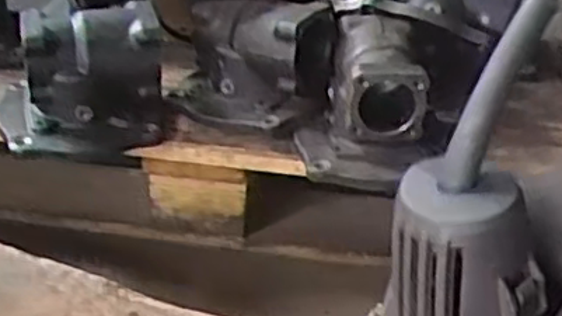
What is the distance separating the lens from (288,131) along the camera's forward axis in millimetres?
819

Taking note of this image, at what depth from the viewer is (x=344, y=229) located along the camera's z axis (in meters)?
0.883

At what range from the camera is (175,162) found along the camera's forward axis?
82.2 cm

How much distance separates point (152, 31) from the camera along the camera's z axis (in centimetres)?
78.0

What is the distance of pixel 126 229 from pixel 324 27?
11.54 inches

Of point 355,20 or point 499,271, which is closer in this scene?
point 499,271

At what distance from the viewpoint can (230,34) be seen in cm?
85.9

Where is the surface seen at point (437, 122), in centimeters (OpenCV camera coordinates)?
(15.4, -3.4, 83.3)

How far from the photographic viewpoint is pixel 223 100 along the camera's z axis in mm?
828

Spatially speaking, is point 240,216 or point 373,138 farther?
point 240,216

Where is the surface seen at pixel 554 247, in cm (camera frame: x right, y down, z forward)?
(10.0, 3.3, 31.1)

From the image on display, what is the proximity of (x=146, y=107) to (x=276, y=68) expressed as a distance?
12.8 centimetres

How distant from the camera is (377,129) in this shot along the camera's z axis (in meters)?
0.775

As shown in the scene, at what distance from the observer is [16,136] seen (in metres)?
0.777

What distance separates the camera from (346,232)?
88.2 centimetres

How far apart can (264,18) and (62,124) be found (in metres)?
0.208

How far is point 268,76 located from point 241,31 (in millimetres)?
49

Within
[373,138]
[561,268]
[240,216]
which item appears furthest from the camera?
[240,216]

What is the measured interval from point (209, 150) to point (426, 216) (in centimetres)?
53.9

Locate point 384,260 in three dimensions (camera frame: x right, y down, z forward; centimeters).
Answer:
(10.6, 10.5, 87.6)

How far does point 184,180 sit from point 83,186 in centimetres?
13.2

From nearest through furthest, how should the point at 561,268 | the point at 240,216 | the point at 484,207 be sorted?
the point at 484,207 → the point at 561,268 → the point at 240,216

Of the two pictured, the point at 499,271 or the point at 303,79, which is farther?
the point at 303,79
